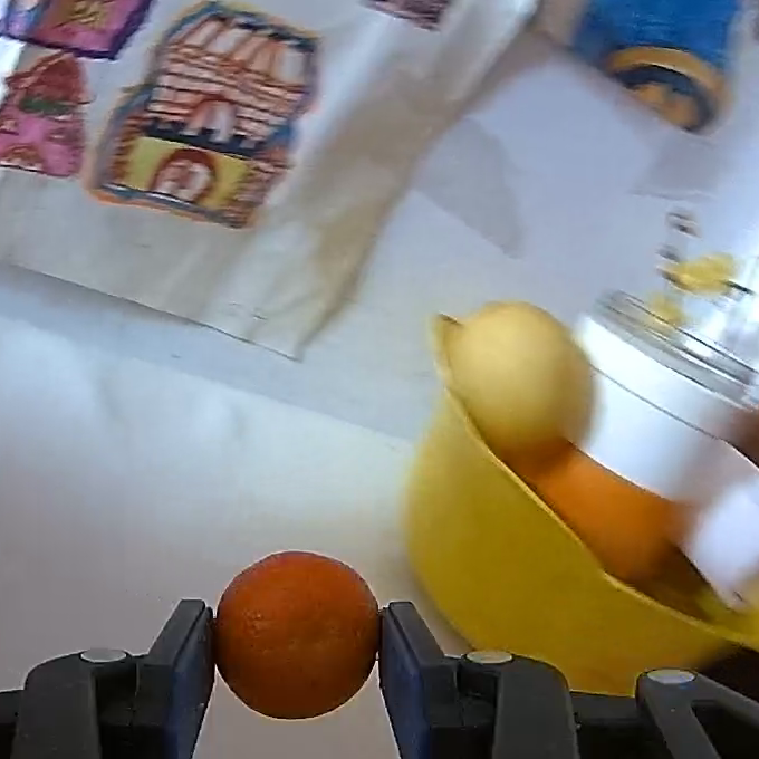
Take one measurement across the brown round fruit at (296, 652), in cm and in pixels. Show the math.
True span: about 3.0 cm
Opposite edges: (296, 553), (296, 719)
Span in the image = 719 - 553 = 166 px
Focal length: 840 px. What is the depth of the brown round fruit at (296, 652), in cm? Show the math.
Depth = focal length * true span / span in the image = 840 * 3.0 / 166 = 15.2 cm
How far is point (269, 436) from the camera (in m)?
0.424
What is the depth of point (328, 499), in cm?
40.9
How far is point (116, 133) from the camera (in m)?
0.347
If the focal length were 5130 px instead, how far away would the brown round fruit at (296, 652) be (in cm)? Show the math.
Depth = focal length * true span / span in the image = 5130 * 3.0 / 166 = 92.7 cm
